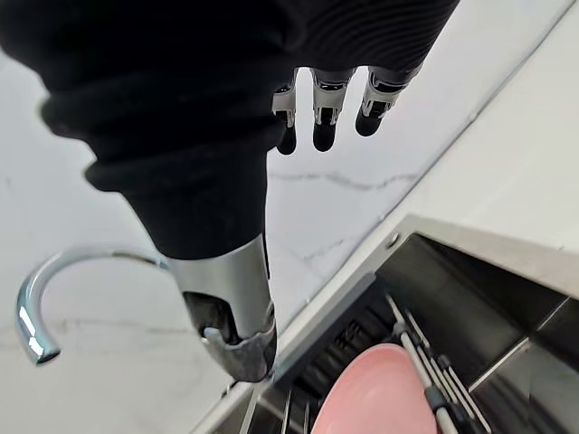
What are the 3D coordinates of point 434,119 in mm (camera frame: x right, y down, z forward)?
(268, -191, 482)

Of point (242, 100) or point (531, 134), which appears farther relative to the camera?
point (531, 134)

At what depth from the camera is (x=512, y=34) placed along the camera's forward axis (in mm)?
455

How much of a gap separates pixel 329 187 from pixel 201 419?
1.836 feet

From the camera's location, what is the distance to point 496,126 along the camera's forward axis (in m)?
0.438

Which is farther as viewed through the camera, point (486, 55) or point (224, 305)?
point (486, 55)

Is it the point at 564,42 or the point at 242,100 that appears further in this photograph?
the point at 564,42

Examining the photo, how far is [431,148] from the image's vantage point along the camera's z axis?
48.7 centimetres

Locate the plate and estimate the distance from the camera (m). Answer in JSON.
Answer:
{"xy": [374, 397], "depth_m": 0.306}

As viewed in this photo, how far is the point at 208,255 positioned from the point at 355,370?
0.347 m

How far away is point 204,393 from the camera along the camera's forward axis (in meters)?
0.575

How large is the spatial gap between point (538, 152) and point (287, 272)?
15.83 inches

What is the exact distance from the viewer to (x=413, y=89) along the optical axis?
1.574ft

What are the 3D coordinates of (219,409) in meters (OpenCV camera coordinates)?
(-0.129, 0.369, 0.557)

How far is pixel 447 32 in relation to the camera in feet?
1.523

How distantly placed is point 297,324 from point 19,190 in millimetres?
496

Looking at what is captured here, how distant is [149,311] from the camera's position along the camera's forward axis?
51.1 cm

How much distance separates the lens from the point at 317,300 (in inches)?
20.79
